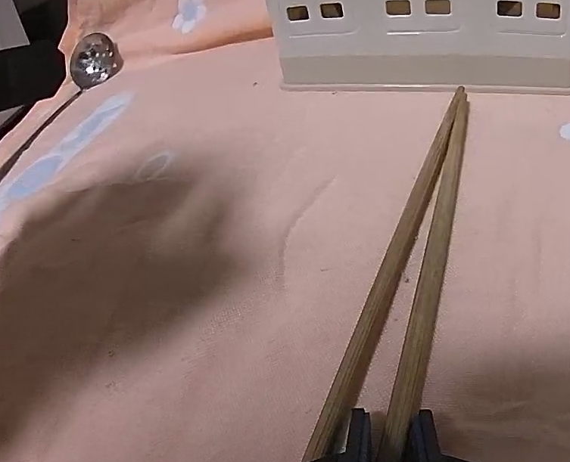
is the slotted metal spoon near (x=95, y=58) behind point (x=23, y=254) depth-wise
Yes.
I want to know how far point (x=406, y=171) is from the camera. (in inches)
8.0 inches.
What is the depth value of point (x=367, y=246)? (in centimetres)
17.4 centimetres.
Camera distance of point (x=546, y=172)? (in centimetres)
18.4 centimetres.
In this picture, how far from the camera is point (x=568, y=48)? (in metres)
0.219 metres.
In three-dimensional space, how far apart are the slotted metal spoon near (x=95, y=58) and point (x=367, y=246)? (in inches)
16.6 inches.
